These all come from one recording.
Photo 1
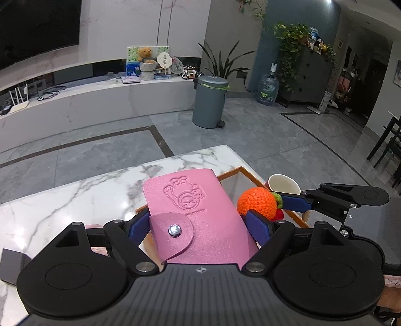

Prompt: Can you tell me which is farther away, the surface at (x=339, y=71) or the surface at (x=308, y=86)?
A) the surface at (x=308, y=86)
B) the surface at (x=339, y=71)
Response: B) the surface at (x=339, y=71)

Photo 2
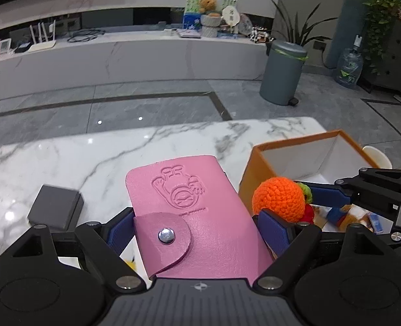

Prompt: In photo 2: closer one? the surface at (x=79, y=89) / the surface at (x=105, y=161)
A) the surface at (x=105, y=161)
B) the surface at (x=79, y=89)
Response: A) the surface at (x=105, y=161)

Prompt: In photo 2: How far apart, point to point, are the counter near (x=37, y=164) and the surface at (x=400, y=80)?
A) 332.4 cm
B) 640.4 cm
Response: A) 332.4 cm

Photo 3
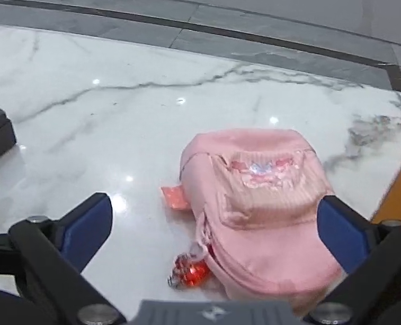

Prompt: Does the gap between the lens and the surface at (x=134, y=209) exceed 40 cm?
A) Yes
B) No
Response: B) No

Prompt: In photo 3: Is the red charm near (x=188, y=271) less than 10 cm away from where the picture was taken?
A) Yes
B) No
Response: B) No

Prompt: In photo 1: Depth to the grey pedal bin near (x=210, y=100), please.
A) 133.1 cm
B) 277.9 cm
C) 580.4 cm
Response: A) 133.1 cm

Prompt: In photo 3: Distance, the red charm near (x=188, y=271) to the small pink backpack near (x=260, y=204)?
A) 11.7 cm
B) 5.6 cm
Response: B) 5.6 cm

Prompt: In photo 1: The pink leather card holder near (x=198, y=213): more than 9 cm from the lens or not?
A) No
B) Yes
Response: B) Yes

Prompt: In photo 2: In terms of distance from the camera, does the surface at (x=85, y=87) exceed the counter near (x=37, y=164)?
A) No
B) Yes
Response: B) Yes

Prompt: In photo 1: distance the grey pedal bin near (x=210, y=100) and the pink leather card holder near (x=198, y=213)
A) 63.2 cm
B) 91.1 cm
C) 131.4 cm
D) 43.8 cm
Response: C) 131.4 cm

